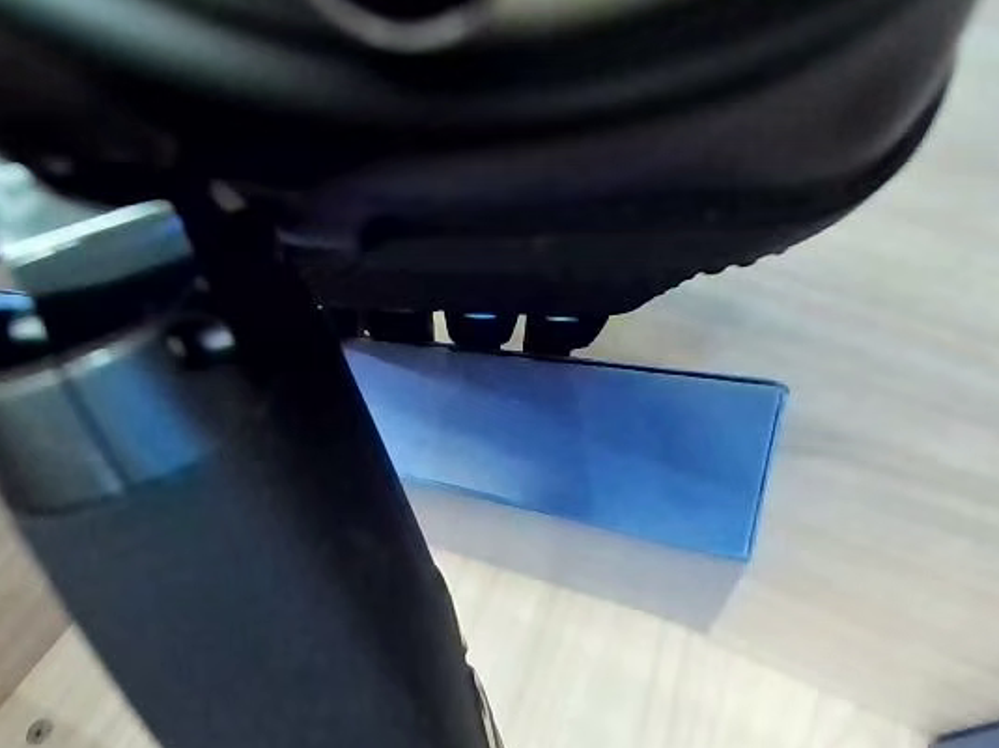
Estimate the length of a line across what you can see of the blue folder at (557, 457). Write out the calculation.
Physical span ≈ 3.2 cm
Edges: (551, 515), (568, 360)
Span in the image = √((568 - 551)² + (515 - 360)²) = 156 px
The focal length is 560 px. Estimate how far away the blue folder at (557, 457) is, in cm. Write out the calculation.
Distance from the camera = focal length × physical span / span in the image = 560 × 3.2 / 156 = 11.5 cm
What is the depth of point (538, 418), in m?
0.12
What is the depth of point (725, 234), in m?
0.06
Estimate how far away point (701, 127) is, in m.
0.05
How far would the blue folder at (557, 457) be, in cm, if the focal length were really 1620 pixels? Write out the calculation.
Distance from the camera = focal length × physical span / span in the image = 1620 × 3.2 / 156 = 33.2 cm
